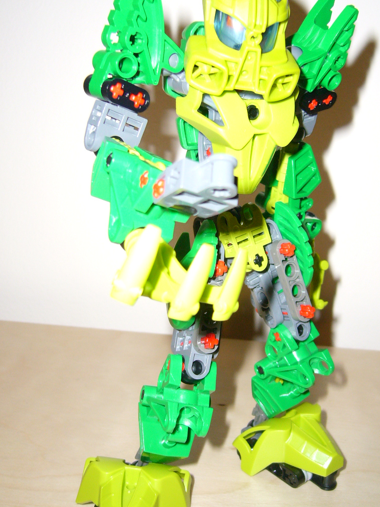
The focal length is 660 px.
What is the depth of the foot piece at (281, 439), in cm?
26.8
